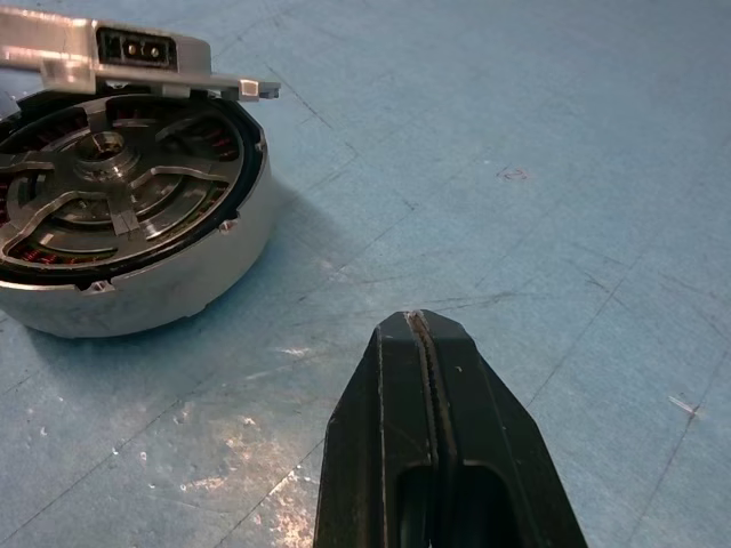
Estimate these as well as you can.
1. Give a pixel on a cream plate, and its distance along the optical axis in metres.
no cream plate in view
2. is the surface at [213, 287] further away than 0.3 m from cam
no
3. Where in the image do you see the spoked rotor, and how far from the camera (in metres)?
[109, 190], 0.131 m
4. How distant is the surface at [559, 434] from the housing at [171, 274] (metres)? Leave out the unit.
0.115
5. What's the depth to the surface at [595, 137] (metres)? Leave out the unit.
0.205
